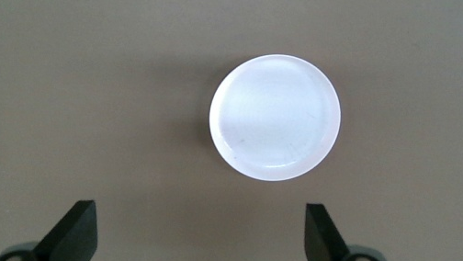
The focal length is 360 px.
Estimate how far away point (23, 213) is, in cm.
54.5
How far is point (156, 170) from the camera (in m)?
0.535
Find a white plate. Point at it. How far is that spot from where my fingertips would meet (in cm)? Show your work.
Where the fingertips would meet: pixel (203, 211), depth ≈ 16.4 cm
White plate: pixel (275, 117), depth ≈ 51.9 cm
Forward = object depth − fingertip depth = 51.9 − 16.4 = 35.5 cm
Right of the fingertips ≈ 8.0 cm
Down from the fingertips ≈ -0.9 cm
Total distance = √(forward² + right² + down²) = √(35.5² + 8.0² + (-0.9)²) = 36.4 cm
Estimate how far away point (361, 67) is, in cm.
51.1
